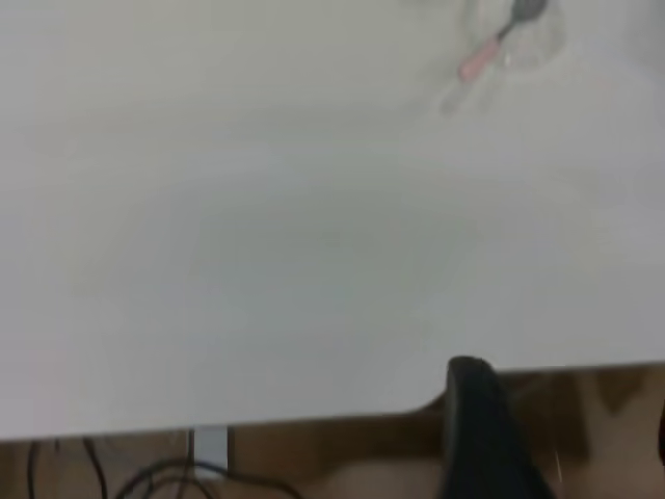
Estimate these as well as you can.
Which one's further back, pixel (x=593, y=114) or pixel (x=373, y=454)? pixel (x=373, y=454)
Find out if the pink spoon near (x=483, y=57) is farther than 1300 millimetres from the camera no
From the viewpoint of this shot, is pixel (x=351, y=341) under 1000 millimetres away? yes
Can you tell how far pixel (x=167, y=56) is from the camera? 541 millimetres
